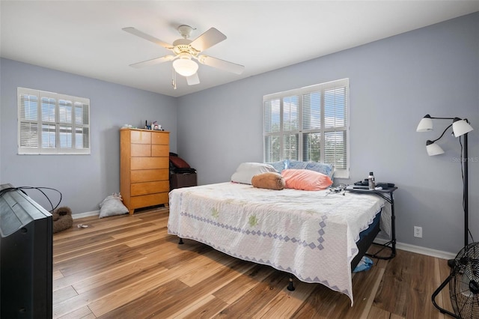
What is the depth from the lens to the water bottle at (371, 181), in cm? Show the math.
Edges: (371, 171), (371, 189)
Real size across the line of sight ≈ 19.3 cm
Size in the image = 189 - 171 = 18 px
Focal length ≈ 230 px
Depth = focal length * real size / size in the image = 230 * 19.3 / 18 = 246.6 cm
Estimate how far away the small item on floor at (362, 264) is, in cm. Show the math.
Edges: (365, 256), (354, 272)
Real size across the line of sight ≈ 19.2 cm
Size in the image = sqrt((365 - 354)^2 + (272 - 256)^2) = 19 px
Depth = focal length * real size / size in the image = 230 * 19.2 / 19 = 232.4 cm
